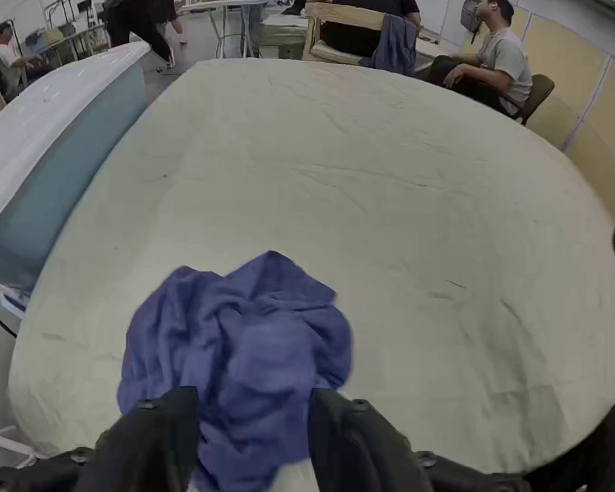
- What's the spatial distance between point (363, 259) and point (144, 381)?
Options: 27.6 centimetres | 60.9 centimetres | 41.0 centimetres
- 27.6 centimetres
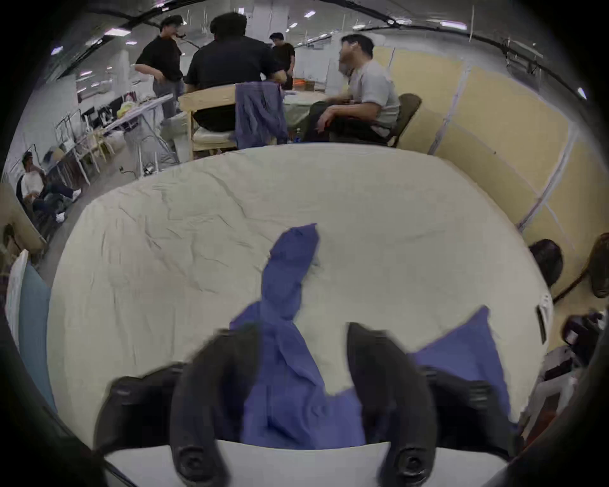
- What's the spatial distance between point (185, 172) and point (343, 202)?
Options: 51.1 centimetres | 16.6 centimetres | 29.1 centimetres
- 51.1 centimetres
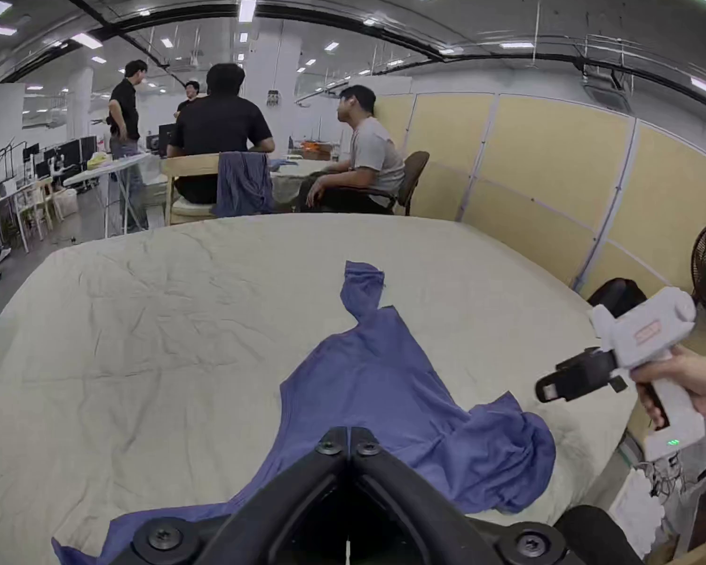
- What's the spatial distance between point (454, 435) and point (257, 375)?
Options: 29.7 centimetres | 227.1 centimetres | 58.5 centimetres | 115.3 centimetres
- 29.7 centimetres
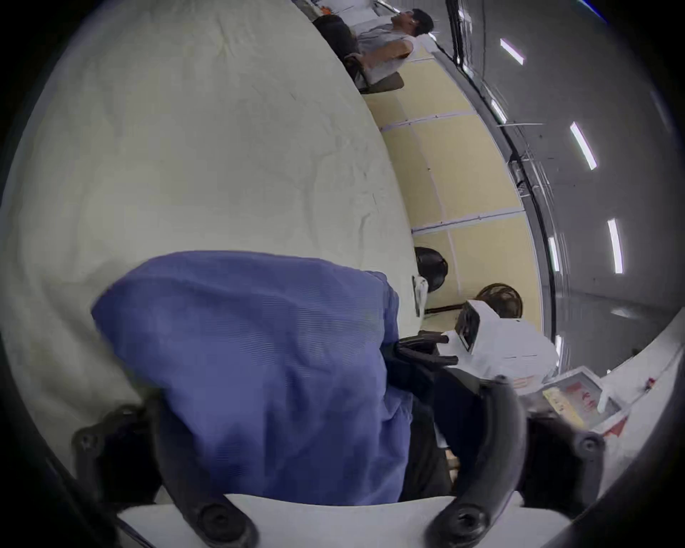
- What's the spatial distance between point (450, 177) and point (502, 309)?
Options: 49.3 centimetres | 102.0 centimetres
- 102.0 centimetres
